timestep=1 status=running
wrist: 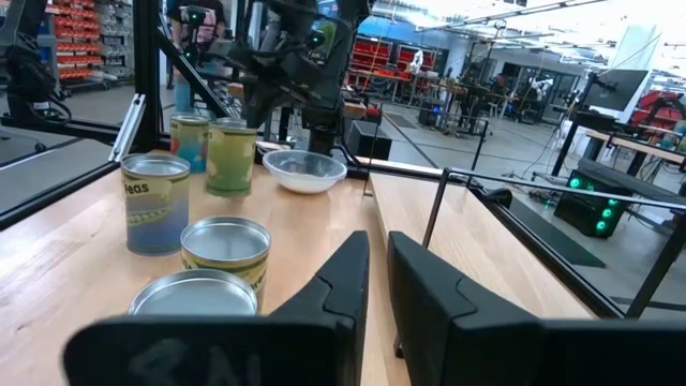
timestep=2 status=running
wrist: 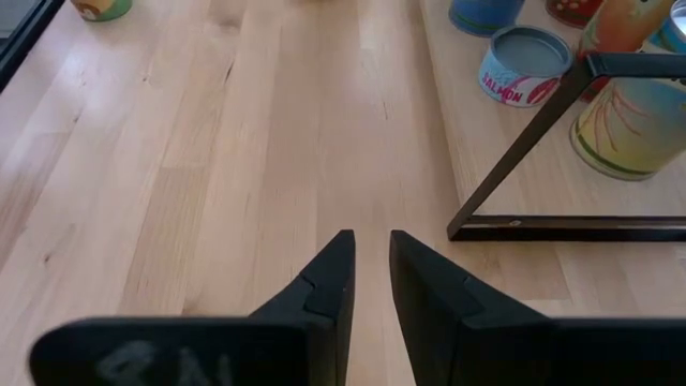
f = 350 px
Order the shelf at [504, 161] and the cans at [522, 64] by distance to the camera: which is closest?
Of the shelf at [504, 161] and the cans at [522, 64], the camera is closer to the shelf.

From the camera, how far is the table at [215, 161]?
The range from the camera to the table at [215, 161] is 31.0 centimeters.

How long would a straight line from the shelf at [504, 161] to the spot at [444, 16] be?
The straight-line distance between the shelf at [504, 161] and the spot at [444, 16] is 24.9 centimeters.

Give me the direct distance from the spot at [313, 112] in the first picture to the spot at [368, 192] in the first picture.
Going straight from the spot at [313, 112] in the first picture to the spot at [368, 192] in the first picture covers 19.7 centimeters.

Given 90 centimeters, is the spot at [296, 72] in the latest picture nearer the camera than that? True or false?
true

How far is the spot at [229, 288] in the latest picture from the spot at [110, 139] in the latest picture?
As the crow flies, the spot at [229, 288] in the latest picture to the spot at [110, 139] in the latest picture is 19.4 centimeters.

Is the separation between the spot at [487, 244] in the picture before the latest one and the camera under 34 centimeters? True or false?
false

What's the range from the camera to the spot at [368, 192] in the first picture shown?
The spot at [368, 192] in the first picture shown lies at roughly 69.9 centimeters from the camera.

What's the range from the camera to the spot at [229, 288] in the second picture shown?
The distance from the camera to the spot at [229, 288] in the second picture shown comes out to 24.9 centimeters.

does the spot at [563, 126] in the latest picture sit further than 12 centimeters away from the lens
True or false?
true

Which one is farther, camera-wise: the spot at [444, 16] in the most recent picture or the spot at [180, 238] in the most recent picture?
Of the spot at [444, 16] in the most recent picture and the spot at [180, 238] in the most recent picture, the more remote from the camera is the spot at [444, 16] in the most recent picture.

